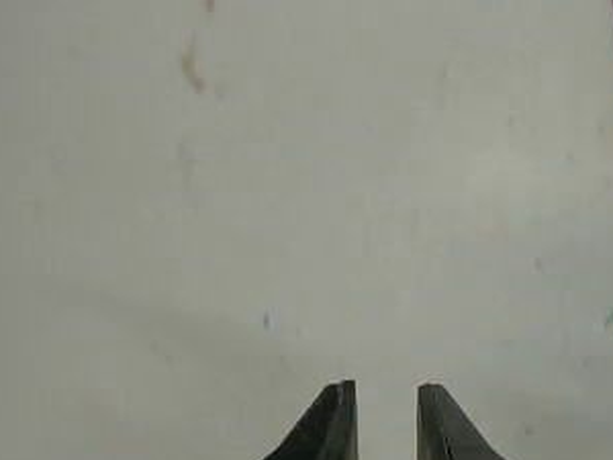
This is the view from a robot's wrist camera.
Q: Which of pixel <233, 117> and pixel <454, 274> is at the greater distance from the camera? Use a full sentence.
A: In this photo, of pixel <233, 117> and pixel <454, 274>, the more distant one is pixel <233, 117>.
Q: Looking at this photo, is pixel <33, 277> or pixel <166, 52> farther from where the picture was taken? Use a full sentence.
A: Looking at pixel <33, 277> and pixel <166, 52>, the one further back is pixel <33, 277>.
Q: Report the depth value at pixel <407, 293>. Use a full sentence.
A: Pixel <407, 293> has a depth from the camera of 12.4 inches.
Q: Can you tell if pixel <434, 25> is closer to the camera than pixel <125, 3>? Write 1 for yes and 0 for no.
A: 1
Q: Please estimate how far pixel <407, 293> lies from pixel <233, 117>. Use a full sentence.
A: Taking depth into account, pixel <407, 293> and pixel <233, 117> are 4.8 inches apart.
